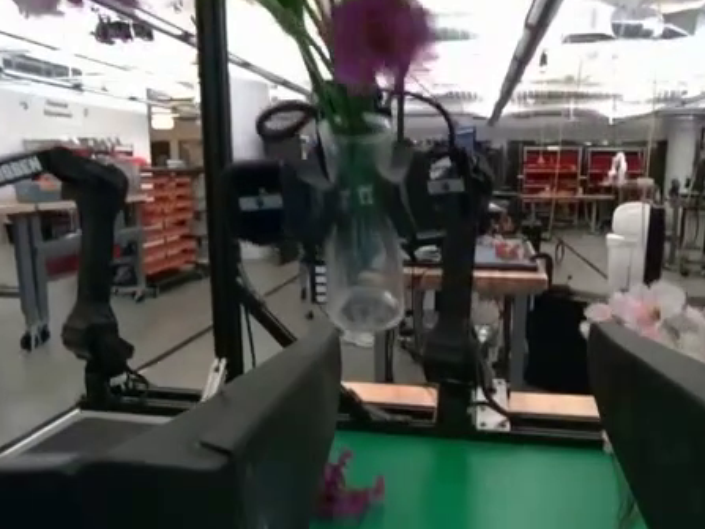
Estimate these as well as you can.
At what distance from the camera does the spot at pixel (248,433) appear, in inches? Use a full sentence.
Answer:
The range from the camera to the spot at pixel (248,433) is 2.5 in.
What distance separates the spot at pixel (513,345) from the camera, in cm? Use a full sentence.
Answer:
The camera sees the spot at pixel (513,345) at a depth of 223.3 cm.
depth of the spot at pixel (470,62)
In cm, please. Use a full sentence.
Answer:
From the viewpoint of this photo, the spot at pixel (470,62) is 498.0 cm away.
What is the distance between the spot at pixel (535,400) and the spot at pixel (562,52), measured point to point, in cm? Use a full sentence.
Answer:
Measured in 3D, the distance from the spot at pixel (535,400) to the spot at pixel (562,52) is 513.8 cm.
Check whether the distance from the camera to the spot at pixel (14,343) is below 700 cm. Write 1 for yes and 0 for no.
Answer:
1
